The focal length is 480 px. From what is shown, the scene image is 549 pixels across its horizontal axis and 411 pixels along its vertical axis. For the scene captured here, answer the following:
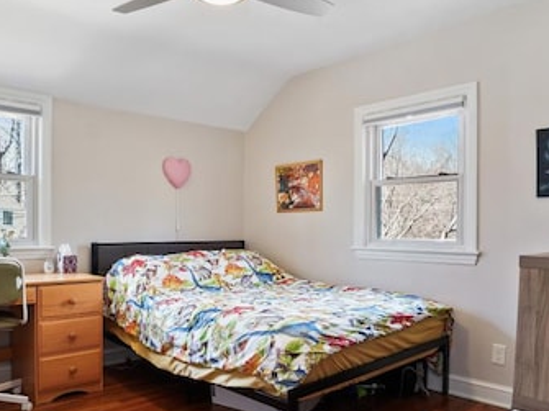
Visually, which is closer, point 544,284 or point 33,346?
point 544,284

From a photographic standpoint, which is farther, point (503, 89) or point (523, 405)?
point (503, 89)

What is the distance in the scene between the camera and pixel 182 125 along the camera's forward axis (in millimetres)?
4194

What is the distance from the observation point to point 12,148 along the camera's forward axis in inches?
130

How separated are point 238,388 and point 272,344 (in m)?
0.32

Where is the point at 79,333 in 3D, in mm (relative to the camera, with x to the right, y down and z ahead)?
(-1249, 816, 2926)

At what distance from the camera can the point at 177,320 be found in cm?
269

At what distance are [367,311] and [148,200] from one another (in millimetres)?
2086

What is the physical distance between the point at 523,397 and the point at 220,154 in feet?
11.3

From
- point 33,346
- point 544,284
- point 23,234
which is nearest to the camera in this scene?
point 544,284

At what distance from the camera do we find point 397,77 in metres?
3.52

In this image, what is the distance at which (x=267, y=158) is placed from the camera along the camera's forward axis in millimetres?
4417

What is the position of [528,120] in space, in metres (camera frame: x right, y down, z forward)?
(1.44, -0.48, 2.97)

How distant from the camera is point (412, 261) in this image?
341cm

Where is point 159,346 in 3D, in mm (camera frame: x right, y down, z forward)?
(-678, 827, 2725)

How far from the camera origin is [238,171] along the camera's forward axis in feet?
15.1

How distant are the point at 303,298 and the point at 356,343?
85cm

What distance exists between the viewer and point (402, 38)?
3442 millimetres

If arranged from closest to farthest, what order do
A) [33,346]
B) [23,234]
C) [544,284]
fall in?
[544,284]
[33,346]
[23,234]

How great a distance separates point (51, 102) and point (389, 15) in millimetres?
2349

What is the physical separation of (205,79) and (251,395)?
2.54 metres

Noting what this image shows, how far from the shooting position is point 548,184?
288 centimetres
